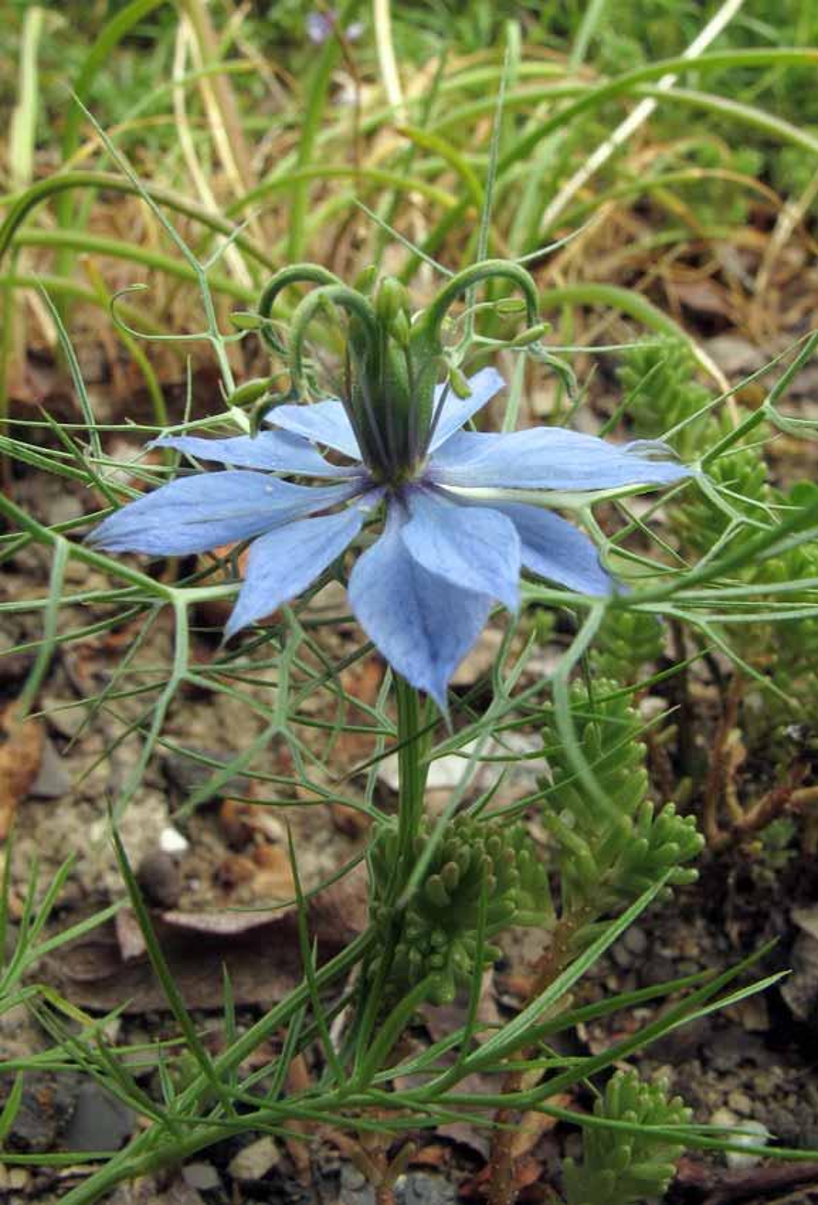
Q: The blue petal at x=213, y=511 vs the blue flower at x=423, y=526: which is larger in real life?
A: the blue flower
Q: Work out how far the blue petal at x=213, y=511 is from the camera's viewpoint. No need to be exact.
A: about 5 inches
